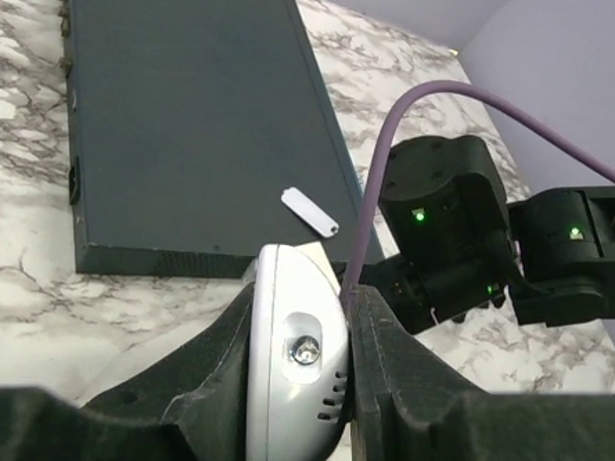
For this image, determine the depth of the spot at <371, 182>. Measure in m.
0.323 metres.
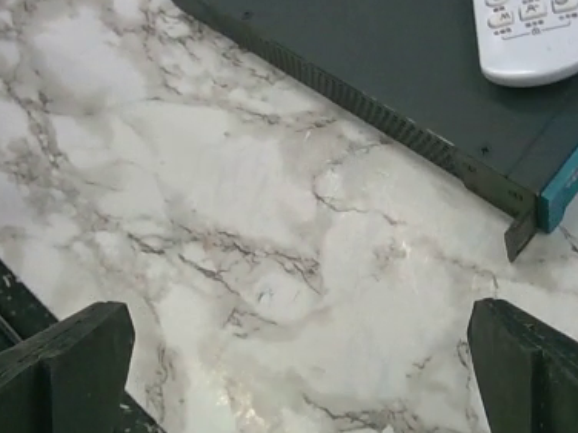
For this image, determine the depth of the spot at <541, 51>. Measure in m.
0.235 metres.
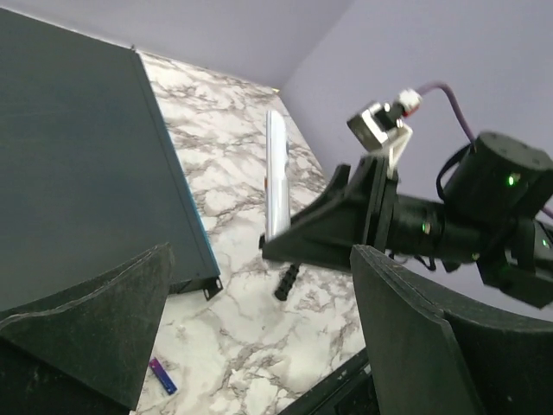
For this image, determine the depth of the spot at <140, 253>. Measure in m.
0.397 metres.
